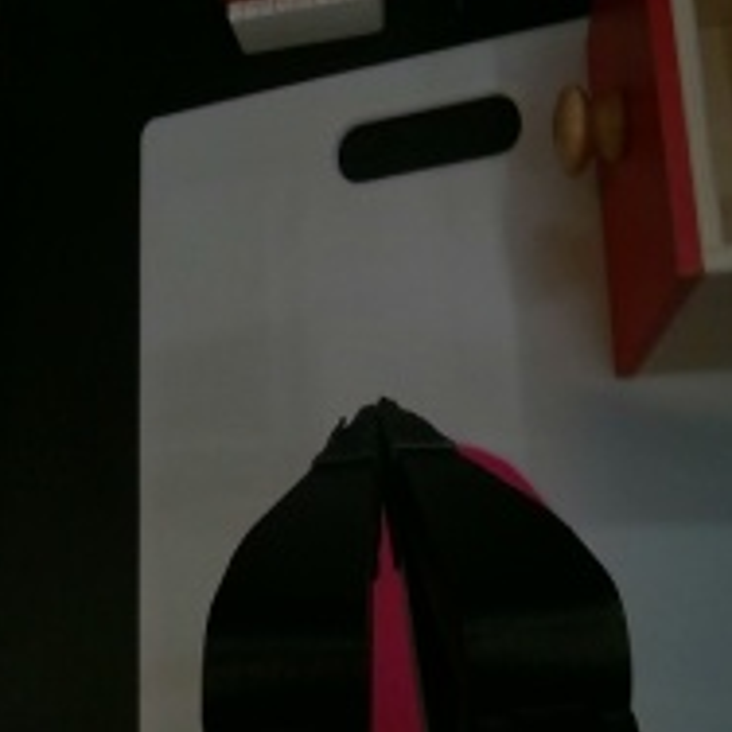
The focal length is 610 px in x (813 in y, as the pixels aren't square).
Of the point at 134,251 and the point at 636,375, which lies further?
the point at 134,251

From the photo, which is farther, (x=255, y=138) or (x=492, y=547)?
(x=255, y=138)

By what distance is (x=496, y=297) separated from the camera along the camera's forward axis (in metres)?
0.242

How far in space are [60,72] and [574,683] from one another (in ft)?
1.071

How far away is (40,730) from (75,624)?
33 mm

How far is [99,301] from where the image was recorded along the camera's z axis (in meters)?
0.273

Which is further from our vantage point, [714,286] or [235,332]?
[235,332]

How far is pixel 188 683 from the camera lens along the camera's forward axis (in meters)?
0.232

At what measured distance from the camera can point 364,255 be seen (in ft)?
0.836

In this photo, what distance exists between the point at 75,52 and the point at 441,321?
21.7 cm

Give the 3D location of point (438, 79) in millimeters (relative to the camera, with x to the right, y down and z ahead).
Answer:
(31, -93, 265)

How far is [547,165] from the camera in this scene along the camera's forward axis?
0.249 meters

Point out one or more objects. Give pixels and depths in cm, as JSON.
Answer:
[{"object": "dough", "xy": [399, 695], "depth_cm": 21.8}, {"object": "white cutting board", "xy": [278, 297], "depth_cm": 25.8}]

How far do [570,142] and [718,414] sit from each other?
9.3 centimetres

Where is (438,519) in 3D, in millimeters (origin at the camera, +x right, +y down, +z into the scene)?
(11, 17, 92)

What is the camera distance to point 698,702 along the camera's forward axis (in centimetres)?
20.3

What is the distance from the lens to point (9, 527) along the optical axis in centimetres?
25.9

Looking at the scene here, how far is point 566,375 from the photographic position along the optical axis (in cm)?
23.1
